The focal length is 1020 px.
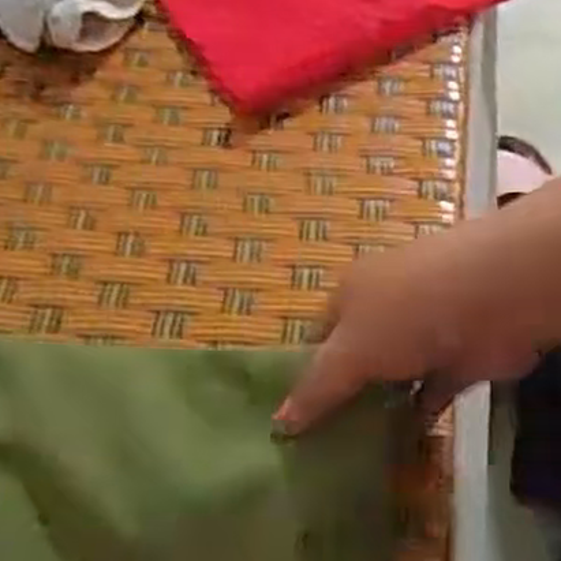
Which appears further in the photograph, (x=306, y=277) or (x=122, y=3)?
(x=122, y=3)

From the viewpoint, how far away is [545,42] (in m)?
1.215

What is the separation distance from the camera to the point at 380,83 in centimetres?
59.1

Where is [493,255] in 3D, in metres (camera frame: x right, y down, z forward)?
(0.075, -0.008, 0.359)

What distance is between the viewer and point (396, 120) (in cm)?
57.6

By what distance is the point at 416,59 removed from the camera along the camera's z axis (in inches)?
23.62

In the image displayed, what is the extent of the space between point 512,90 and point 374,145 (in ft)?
2.586

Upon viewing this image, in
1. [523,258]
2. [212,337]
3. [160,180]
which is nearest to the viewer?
[523,258]

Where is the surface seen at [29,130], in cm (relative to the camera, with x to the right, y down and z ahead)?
(-14.2, -8.7, 60.0)

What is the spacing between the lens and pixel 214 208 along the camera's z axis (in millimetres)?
554

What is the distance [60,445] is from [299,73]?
26.3cm

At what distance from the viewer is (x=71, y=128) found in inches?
23.56

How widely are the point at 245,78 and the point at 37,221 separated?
0.144 metres

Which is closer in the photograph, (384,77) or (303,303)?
(303,303)

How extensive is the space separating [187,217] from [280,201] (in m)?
0.049

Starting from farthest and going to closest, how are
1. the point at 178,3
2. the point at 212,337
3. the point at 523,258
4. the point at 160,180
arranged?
the point at 178,3 > the point at 160,180 > the point at 212,337 > the point at 523,258

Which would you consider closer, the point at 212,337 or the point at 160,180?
the point at 212,337

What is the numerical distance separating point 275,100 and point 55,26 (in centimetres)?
13.4

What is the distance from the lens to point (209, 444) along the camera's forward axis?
0.430m

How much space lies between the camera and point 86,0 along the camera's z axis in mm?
605

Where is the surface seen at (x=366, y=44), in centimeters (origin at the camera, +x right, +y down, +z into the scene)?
(5.1, -14.2, 60.4)

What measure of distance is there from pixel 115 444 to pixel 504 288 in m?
0.181

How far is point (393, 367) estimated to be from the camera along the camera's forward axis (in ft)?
1.257
